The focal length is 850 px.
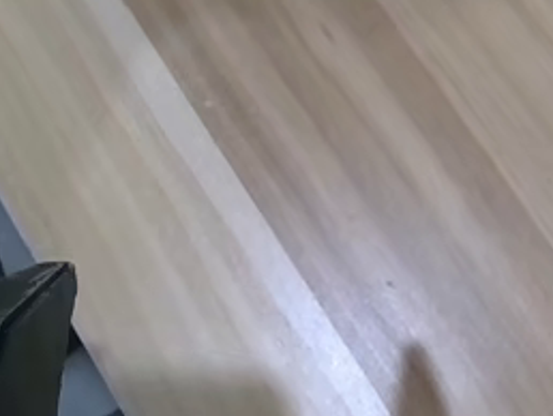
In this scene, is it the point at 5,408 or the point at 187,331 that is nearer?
the point at 5,408

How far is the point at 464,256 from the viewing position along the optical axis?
0.676 ft

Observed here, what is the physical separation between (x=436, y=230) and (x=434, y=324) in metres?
0.023

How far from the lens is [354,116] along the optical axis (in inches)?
8.45

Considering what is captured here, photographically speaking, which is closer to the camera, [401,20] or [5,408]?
[5,408]

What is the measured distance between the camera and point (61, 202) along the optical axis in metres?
0.207

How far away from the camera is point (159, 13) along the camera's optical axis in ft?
0.725

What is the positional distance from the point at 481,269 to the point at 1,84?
128mm

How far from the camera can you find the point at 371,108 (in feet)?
0.707

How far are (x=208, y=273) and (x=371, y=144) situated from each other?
0.052 metres

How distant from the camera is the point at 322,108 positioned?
0.706ft

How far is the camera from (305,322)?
0.201 m

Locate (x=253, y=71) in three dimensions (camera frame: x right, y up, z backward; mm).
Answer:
(-6, 34, -217)

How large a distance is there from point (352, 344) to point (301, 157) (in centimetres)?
4.8

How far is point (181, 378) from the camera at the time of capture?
0.197m

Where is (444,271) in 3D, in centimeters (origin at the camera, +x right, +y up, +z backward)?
(4.0, -1.5, -20.5)

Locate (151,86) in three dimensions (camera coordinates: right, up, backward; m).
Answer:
(-0.032, 0.031, -0.216)

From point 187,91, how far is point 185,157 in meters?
0.018

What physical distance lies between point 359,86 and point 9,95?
0.290ft

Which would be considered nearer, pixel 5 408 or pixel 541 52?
pixel 5 408

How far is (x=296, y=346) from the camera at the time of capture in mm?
199
